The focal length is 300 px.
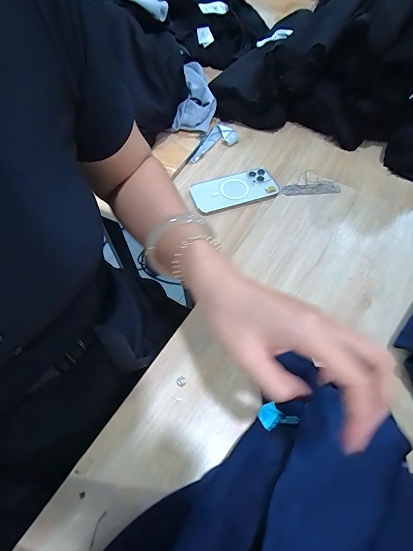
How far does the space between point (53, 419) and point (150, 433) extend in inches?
4.04

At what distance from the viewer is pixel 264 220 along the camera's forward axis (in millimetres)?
511

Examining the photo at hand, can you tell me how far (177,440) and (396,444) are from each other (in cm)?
21.8

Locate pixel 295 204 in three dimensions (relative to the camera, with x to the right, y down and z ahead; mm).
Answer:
(151, -120, 515)

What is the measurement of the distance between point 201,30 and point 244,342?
0.886m

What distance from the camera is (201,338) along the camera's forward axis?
39.2 centimetres

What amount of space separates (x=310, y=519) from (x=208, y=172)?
558mm

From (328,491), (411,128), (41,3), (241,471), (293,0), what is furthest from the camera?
(293,0)

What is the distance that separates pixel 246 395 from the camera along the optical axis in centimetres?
35.6

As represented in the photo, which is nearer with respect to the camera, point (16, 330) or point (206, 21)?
point (16, 330)

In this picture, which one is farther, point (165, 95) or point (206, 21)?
point (206, 21)

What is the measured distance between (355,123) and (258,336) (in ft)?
1.957

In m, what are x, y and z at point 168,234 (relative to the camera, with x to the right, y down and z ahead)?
(-0.035, -0.038, 0.279)

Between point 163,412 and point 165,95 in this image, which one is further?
point 165,95

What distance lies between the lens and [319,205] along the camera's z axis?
520mm

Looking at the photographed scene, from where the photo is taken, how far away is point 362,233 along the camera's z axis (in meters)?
0.476

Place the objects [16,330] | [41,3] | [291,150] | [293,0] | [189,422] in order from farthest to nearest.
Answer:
[293,0] > [291,150] > [189,422] > [16,330] > [41,3]

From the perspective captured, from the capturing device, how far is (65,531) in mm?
292

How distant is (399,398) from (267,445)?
168 millimetres

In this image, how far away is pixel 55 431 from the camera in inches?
12.59

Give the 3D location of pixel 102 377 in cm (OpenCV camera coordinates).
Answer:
(-11.7, 11.4, 34.3)

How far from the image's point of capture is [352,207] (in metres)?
0.493

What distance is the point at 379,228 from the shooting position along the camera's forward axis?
479 mm
